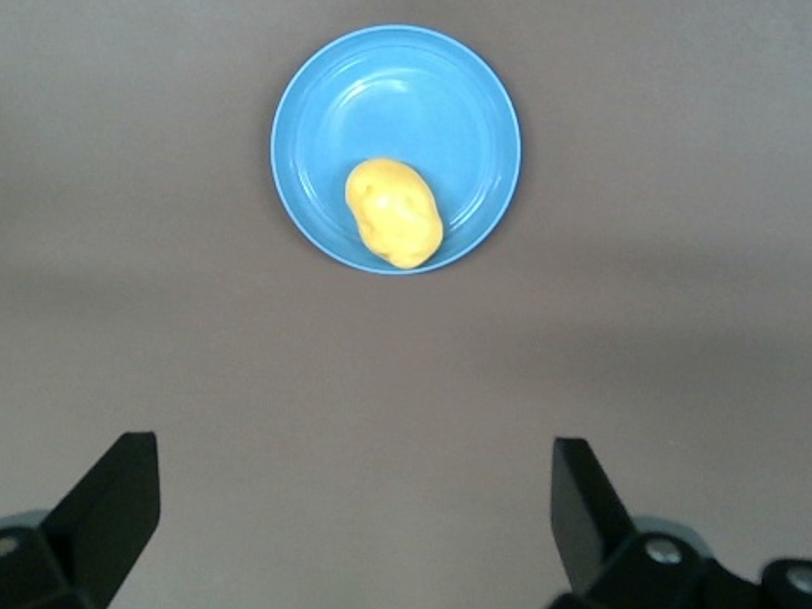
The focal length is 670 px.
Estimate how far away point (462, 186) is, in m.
0.556
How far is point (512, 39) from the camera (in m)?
0.542
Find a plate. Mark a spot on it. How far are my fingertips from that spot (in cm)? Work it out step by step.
Where the fingertips would meet: pixel (361, 451), depth ≈ 16.4 cm
Plate: pixel (403, 92), depth ≈ 54.6 cm
Forward = object depth - fingertip depth = 54.6 - 16.4 = 38.2 cm
Right of the fingertips ≈ 0.9 cm
Down from the fingertips ≈ -15.3 cm
Straight-line distance = √(forward² + right² + down²) = √(38.2² + 0.9² + (-15.3)²) = 41.2 cm
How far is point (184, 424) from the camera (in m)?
0.606
